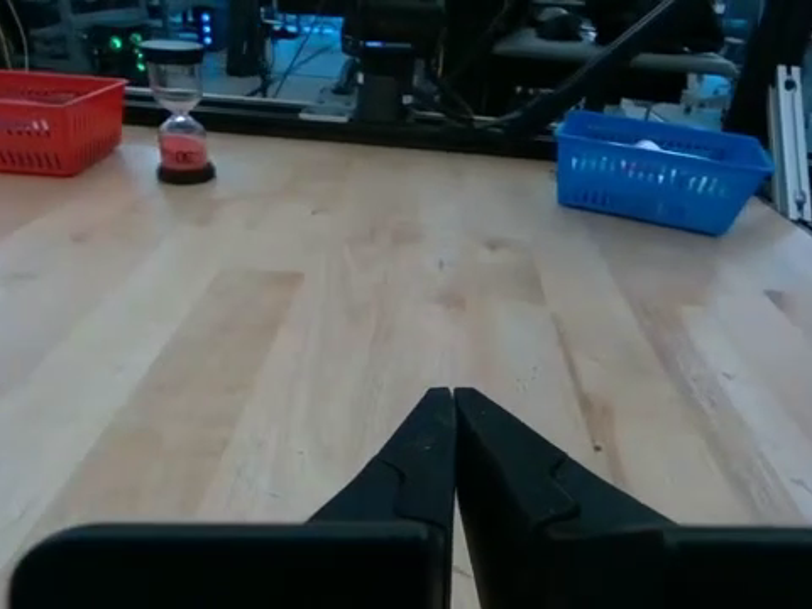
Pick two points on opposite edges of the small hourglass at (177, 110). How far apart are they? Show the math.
Real size ~ 10.2 cm
Endpoints: (171, 40), (185, 183)
Size in pixels = sqrt((185 - 171)**2 + (183 - 40)**2) = 144 px
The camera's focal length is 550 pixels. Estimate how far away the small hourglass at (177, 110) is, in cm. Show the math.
Depth = focal length * real size / size in pixels = 550 * 10.2 / 144 = 39.0 cm
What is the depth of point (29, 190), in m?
0.402
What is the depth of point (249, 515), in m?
0.179
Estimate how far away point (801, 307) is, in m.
0.331
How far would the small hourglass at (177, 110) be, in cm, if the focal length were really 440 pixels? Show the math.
Depth = focal length * real size / size in pixels = 440 * 10.2 / 144 = 31.2 cm
